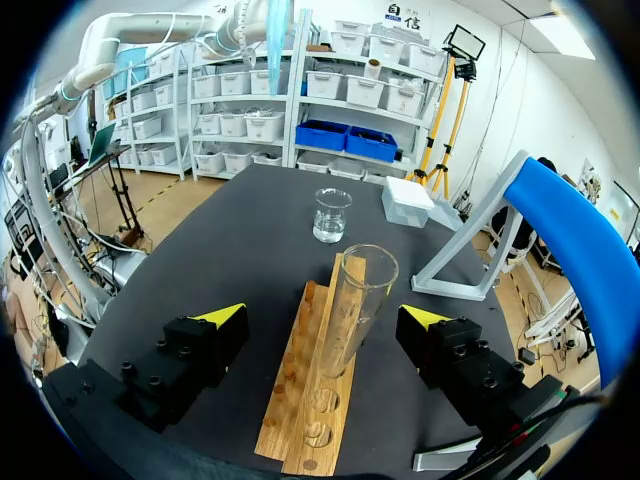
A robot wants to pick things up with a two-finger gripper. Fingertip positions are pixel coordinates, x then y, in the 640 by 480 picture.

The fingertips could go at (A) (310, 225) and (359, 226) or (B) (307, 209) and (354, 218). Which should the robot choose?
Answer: B

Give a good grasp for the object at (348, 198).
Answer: [[308, 207], [353, 215]]

